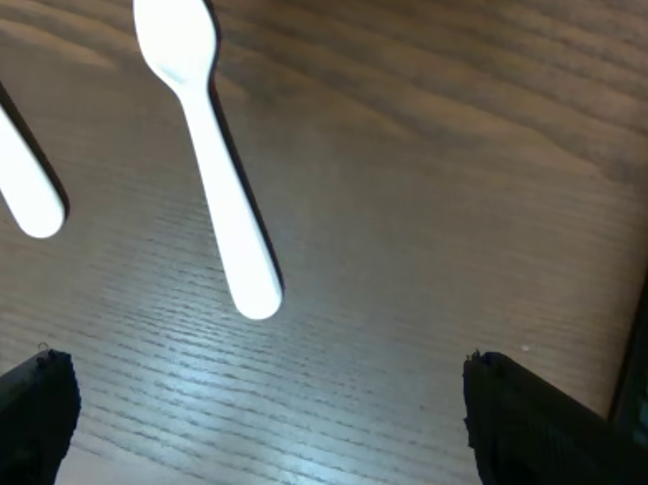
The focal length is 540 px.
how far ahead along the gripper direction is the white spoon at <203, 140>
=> 6.1 in
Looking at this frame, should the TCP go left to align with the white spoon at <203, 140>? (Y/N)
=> Y
